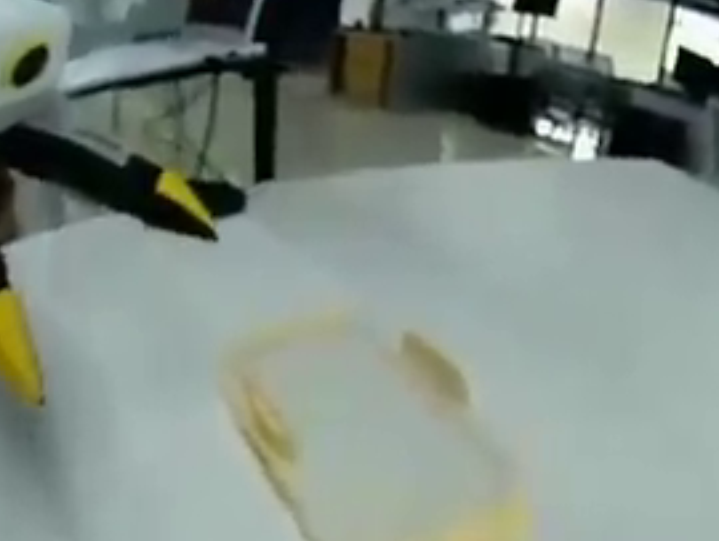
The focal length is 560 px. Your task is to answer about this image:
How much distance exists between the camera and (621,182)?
0.84 meters

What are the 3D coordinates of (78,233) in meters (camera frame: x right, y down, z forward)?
(-0.281, -0.050, 0.522)

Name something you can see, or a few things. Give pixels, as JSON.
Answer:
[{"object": "clear plastic food container", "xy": [352, 433]}]

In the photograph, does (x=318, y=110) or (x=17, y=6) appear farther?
(x=318, y=110)

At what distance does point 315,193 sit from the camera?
630 mm

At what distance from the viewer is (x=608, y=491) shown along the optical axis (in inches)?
10.06

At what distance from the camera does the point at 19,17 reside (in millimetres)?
205

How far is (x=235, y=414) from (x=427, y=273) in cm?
22.0

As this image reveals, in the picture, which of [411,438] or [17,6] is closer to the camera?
[17,6]

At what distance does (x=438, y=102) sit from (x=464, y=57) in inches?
20.68

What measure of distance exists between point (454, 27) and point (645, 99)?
88.17 inches

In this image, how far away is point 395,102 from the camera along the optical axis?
4901mm

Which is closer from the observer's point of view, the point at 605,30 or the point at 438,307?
the point at 438,307

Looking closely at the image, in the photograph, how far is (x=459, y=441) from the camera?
28.2 centimetres

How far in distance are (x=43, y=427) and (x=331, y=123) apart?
167.97 inches

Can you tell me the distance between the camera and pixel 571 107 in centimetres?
452.9

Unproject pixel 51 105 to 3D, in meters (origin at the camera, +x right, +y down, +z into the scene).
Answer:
(-0.161, -0.097, 0.262)

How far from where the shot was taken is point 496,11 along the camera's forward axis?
5283 mm
